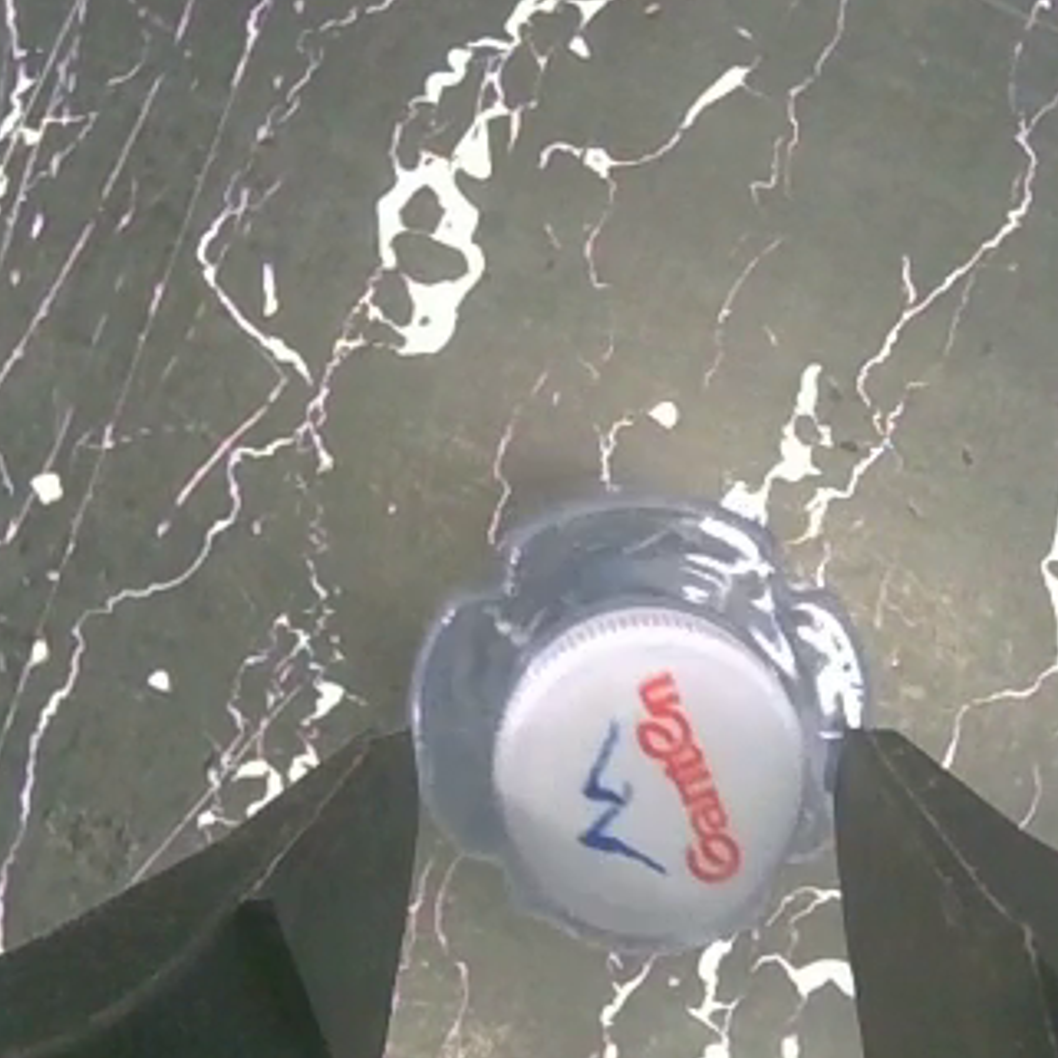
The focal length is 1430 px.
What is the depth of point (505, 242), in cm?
31.7
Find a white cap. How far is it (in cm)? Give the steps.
Pixel: (654, 726)
Edges: (577, 916), (721, 628)
Size in the image = √((721 - 577)² + (916 - 628)²) = 322 px
Real size ≈ 3.1 cm
Depth = focal length × real size / size in the image = 1430 × 3.1 / 322 = 13.8 cm
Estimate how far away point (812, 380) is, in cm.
32.2
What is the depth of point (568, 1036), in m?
0.323
